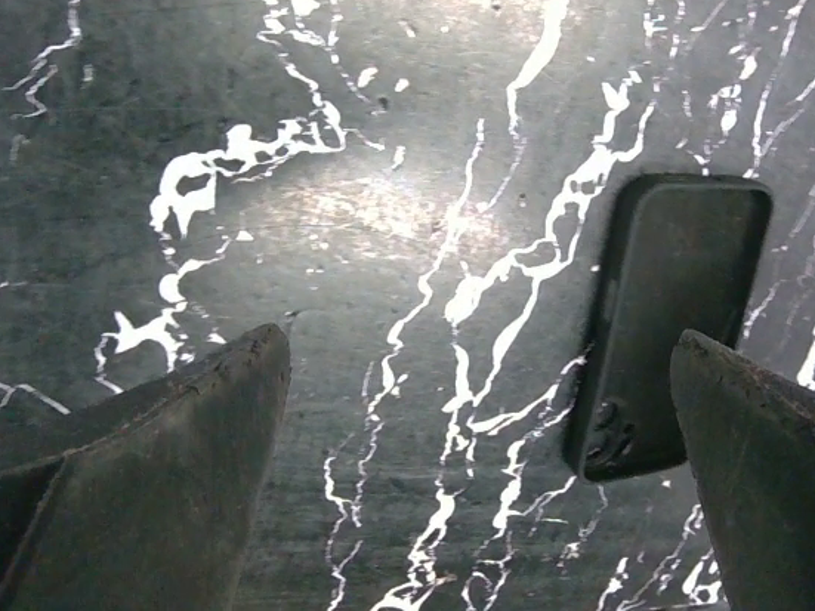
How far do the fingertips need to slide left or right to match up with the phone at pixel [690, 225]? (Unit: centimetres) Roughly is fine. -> Probably 9 centimetres to the right.
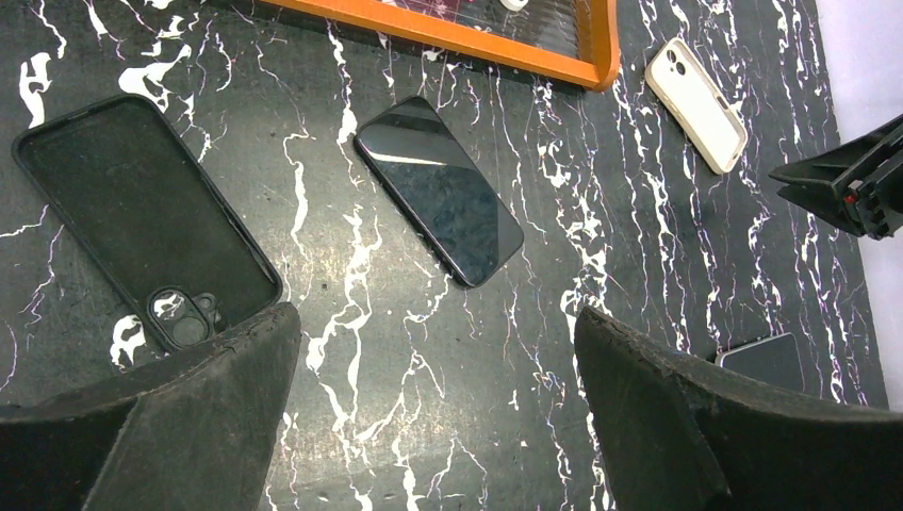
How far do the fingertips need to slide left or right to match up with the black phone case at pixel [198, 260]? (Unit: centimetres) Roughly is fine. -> Probably 15 centimetres to the left.
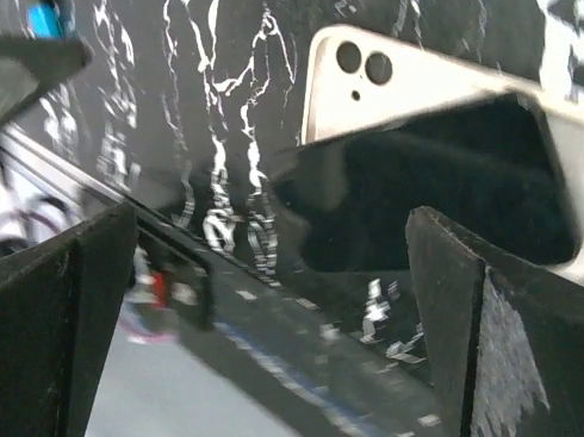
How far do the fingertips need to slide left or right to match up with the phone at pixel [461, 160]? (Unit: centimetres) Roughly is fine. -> Probably 7 centimetres to the right.
